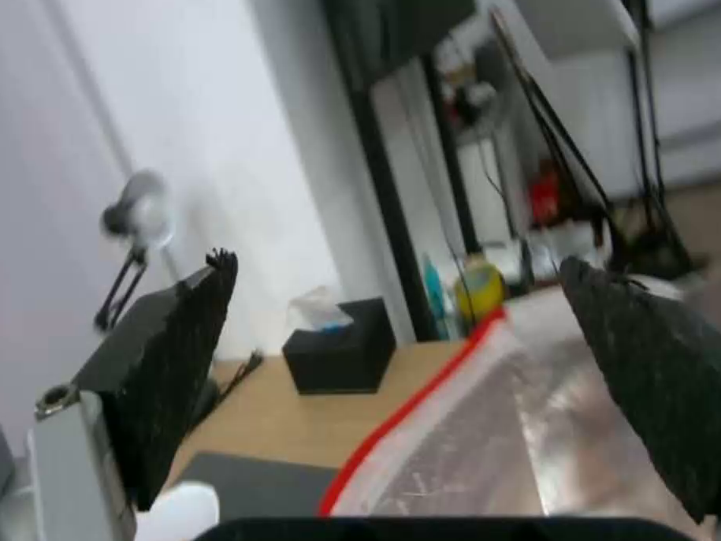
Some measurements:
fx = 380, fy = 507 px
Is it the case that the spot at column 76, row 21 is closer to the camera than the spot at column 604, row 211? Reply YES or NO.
YES.
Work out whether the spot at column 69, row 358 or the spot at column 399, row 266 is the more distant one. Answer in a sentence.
The spot at column 69, row 358 sits farther back.
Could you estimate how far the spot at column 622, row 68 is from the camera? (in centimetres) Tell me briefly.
Maybe 226.7 centimeters.
